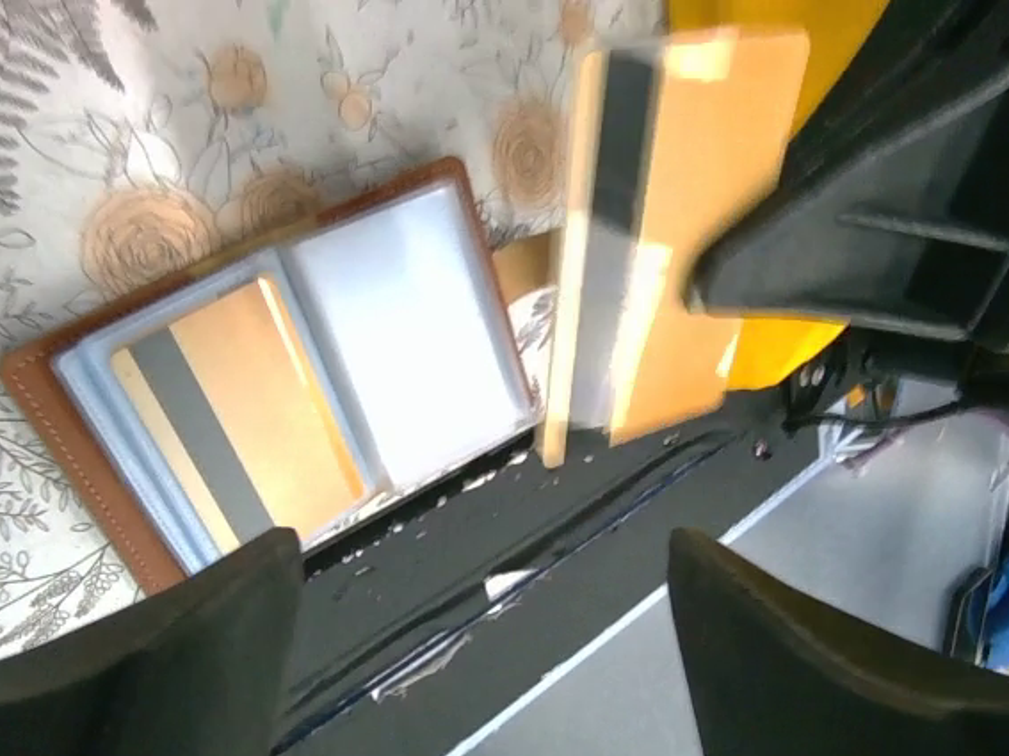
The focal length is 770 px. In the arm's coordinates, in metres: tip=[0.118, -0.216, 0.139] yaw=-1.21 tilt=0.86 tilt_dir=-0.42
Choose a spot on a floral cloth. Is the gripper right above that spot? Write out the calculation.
Floral cloth: pixel (9, 152)
Going straight down, the gripper lands at: (246, 404)
Offset right in the image ~ -0.051 m
Offset up in the image ~ 0.073 m
Image right, in the arm's axes = (cos(yaw), sin(yaw)) = (cos(-1.21), sin(-1.21)) = (0.353, -0.936)
Image up, in the arm's axes = (-sin(yaw), cos(yaw)) = (0.936, 0.353)
Move = offset right * image right + offset up * image up = -0.051 * (0.353, -0.936) + 0.073 * (0.936, 0.353) = (0.050, 0.074) m
Target = tip + move = (0.118, -0.216) + (0.050, 0.074) = (0.168, -0.142) m
Distance to move = sqrt(0.050**2 + 0.074**2) = 0.089 m
Lined up (within 0.02 m)? 0.089 >= 0.02, so no
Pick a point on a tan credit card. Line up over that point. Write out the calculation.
Tan credit card: pixel (219, 381)
Going straight down, the gripper lands at: (246, 404)
Offset right in the image ~ -0.008 m
Offset up in the image ~ 0.008 m
Image right, in the arm's axes = (cos(yaw), sin(yaw)) = (cos(-1.21), sin(-1.21)) = (0.353, -0.936)
Image up, in the arm's axes = (-sin(yaw), cos(yaw)) = (0.936, 0.353)
Move = offset right * image right + offset up * image up = -0.008 * (0.353, -0.936) + 0.008 * (0.936, 0.353) = (0.005, 0.010) m
Target = tip + move = (0.118, -0.216) + (0.005, 0.010) = (0.123, -0.206) m
Distance to move = sqrt(0.005**2 + 0.010**2) = 0.011 m
Lined up before moving (within 0.02 m)? 0.011 < 0.02, so yes
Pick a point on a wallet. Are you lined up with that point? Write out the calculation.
Wallet: pixel (25, 369)
Going straight down, the gripper lands at: (246, 404)
Offset right in the image ~ -0.057 m
Offset up in the image ~ 0.017 m
Image right, in the arm's axes = (cos(yaw), sin(yaw)) = (cos(-1.21), sin(-1.21)) = (0.353, -0.936)
Image up, in the arm's axes = (-sin(yaw), cos(yaw)) = (0.936, 0.353)
Move = offset right * image right + offset up * image up = -0.057 * (0.353, -0.936) + 0.017 * (0.936, 0.353) = (-0.004, 0.059) m
Target = tip + move = (0.118, -0.216) + (-0.004, 0.059) = (0.114, -0.157) m
Distance to move = sqrt((-0.004)**2 + 0.059**2) = 0.059 m
Lined up (within 0.02 m)? 0.059 >= 0.02, so no
